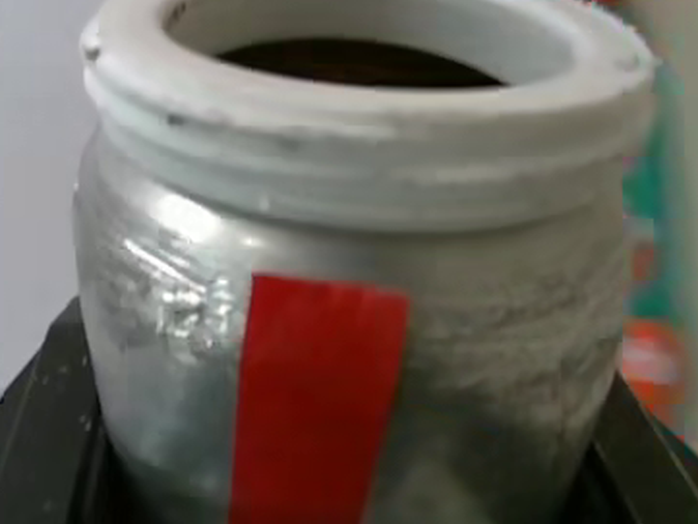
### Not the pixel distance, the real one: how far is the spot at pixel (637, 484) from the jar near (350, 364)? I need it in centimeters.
around 2.8 cm

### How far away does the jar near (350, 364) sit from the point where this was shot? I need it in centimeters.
around 5.4 cm

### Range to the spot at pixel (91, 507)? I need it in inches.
around 2.3 in

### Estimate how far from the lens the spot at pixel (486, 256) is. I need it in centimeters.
around 5.5 cm

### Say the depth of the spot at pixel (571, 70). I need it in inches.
around 2.5 in

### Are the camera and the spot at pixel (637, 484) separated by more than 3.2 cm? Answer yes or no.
yes

